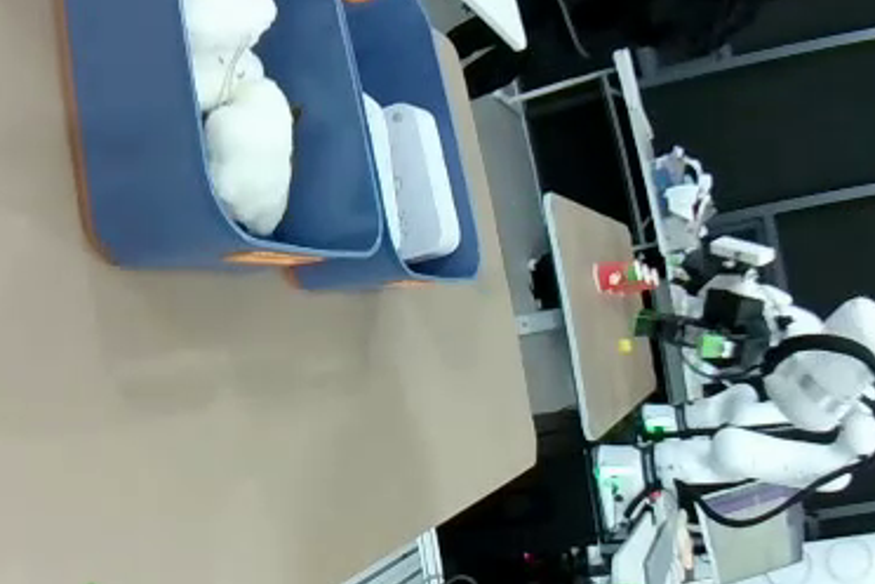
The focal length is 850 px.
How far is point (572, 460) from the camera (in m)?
1.996
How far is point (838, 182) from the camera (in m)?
4.135
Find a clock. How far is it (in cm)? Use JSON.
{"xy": [415, 189], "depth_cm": 71.3}
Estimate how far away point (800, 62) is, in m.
4.186
